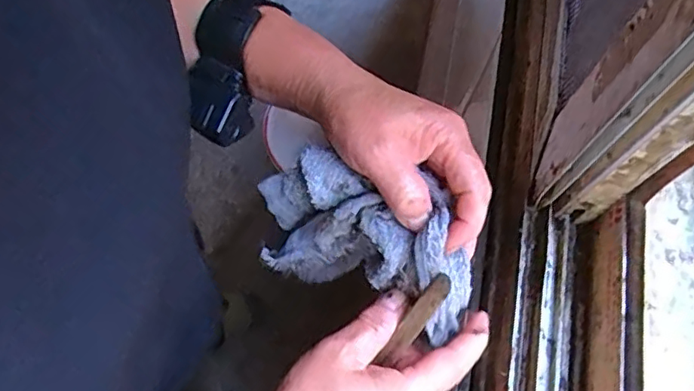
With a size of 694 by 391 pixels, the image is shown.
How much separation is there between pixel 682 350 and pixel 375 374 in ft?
0.745

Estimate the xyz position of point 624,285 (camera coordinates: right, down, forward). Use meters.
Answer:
(0.166, 0.054, 0.350)

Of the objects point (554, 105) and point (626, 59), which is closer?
point (626, 59)

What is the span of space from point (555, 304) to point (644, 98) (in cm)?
15.6

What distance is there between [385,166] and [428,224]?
0.041 m

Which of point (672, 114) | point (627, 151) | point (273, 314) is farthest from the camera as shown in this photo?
point (273, 314)

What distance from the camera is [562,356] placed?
1.214ft

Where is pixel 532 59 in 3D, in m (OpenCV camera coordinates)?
(0.149, -0.109, 0.468)

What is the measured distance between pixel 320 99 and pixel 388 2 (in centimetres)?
148.9

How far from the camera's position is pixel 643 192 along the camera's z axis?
0.363 metres

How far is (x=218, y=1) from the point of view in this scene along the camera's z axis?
37.1 cm

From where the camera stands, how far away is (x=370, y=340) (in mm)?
328

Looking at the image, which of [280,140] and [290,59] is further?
[280,140]

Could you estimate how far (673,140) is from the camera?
0.294 meters

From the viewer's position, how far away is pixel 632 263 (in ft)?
1.146

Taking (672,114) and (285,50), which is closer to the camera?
(672,114)

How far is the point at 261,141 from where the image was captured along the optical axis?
125.8 centimetres

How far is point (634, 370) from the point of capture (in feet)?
1.081

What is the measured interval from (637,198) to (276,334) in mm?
942

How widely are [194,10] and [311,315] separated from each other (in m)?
0.888

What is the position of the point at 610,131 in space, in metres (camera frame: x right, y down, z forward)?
(0.141, -0.034, 0.312)

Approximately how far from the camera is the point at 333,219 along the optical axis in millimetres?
336

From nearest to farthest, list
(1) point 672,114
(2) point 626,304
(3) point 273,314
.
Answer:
(1) point 672,114
(2) point 626,304
(3) point 273,314
